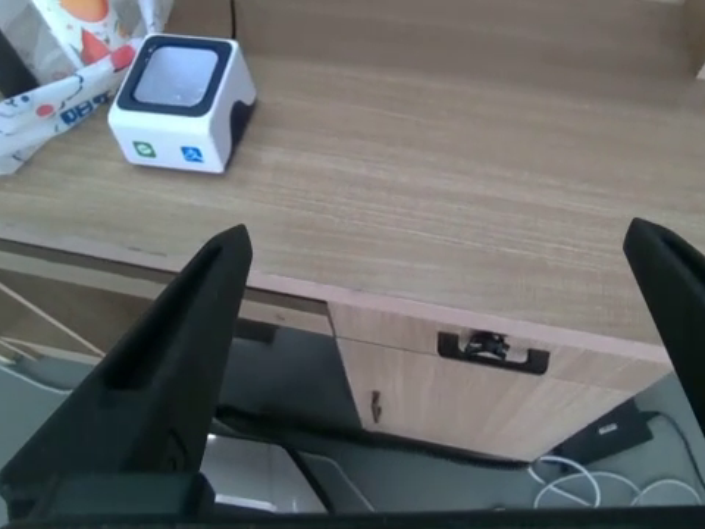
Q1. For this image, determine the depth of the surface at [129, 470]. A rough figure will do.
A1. I'd say 7 centimetres.

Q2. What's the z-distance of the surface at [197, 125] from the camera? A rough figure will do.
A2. About 42 centimetres from the camera.

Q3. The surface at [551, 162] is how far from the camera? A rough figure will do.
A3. Somewhere near 45 centimetres.

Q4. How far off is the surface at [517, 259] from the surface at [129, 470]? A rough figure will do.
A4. Roughly 38 centimetres.

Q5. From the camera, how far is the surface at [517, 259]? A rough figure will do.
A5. 40 centimetres.

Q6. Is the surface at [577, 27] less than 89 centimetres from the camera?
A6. yes

